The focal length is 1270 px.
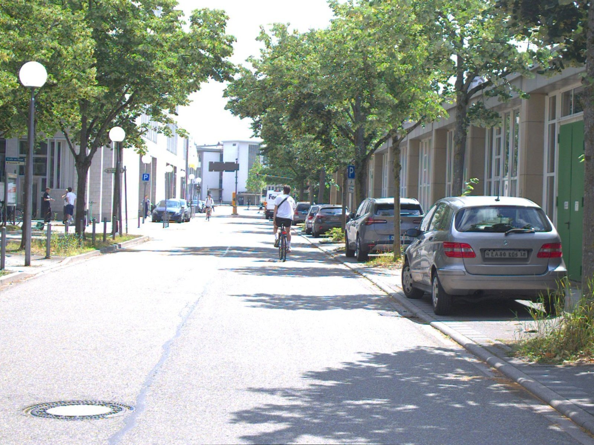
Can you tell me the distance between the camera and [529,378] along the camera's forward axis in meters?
10.9

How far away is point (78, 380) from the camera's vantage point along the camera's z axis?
33.6ft

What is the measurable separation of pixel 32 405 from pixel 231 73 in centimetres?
3174

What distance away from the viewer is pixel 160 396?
9.52m

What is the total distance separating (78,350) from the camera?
12.2 meters

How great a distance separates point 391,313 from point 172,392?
26.7ft

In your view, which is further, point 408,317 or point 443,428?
point 408,317

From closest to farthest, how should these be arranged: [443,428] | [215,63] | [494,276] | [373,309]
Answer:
[443,428] < [494,276] < [373,309] < [215,63]

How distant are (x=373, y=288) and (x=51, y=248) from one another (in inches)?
438

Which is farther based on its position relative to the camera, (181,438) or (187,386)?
(187,386)

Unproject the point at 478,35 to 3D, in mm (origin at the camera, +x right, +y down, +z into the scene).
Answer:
(3086, -3167, 21648)

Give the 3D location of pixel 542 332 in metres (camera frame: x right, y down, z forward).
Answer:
(2.85, 1.27, 14.78)

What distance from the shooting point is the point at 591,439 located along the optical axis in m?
8.35

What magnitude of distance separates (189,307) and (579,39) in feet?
20.6

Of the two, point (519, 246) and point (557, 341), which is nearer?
point (557, 341)

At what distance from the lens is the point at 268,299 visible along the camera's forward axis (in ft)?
62.3

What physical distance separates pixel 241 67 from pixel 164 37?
4.26 m

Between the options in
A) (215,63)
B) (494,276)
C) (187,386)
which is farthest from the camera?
(215,63)

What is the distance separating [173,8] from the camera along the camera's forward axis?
41020 millimetres

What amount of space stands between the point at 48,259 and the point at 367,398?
1849 cm

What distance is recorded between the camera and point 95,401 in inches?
364

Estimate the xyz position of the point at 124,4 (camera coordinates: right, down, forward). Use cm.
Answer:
(-506, -637, 3730)

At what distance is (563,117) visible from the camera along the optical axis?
29852 millimetres
